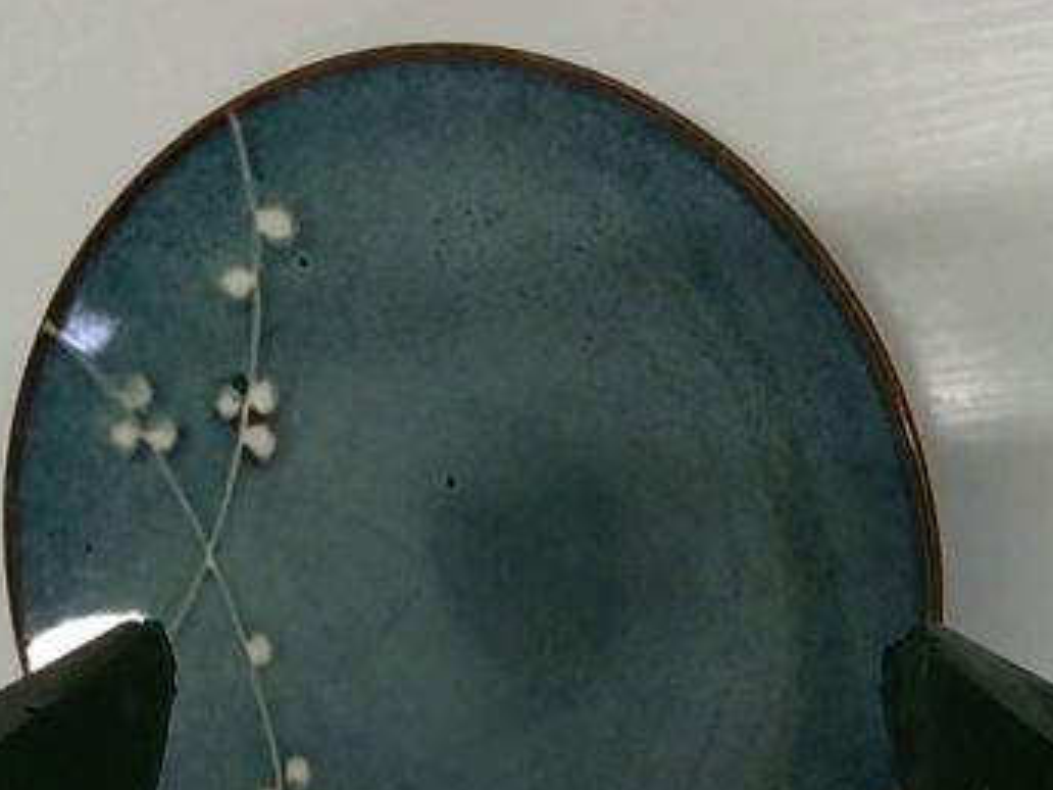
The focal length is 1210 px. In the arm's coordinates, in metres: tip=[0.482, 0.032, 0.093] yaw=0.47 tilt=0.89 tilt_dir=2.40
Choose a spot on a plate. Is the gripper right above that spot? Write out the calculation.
Plate: pixel (479, 427)
Where the gripper would land: (717, 565)
Offset right in the image ≈ -0.053 m
Offset up in the image ≈ 0.027 m
Image right, in the arm's axes = (cos(yaw), sin(yaw)) = (cos(0.47), sin(0.47)) = (0.892, 0.453)
Image up, in the arm's axes = (-sin(yaw), cos(yaw)) = (-0.453, 0.892)
Move = offset right × image right + offset up × image up = -0.053 × (0.892, 0.453) + 0.027 × (-0.453, 0.892) = (-0.060, 0.000) m
Target = tip + move = (0.482, 0.032) + (-0.060, 0.000) = (0.422, 0.032) m
Length of the move = √((-0.060)² + 0.000²) = 0.060 m
Lined up (within 0.02 m)? 0.060 ≥ 0.02, so no
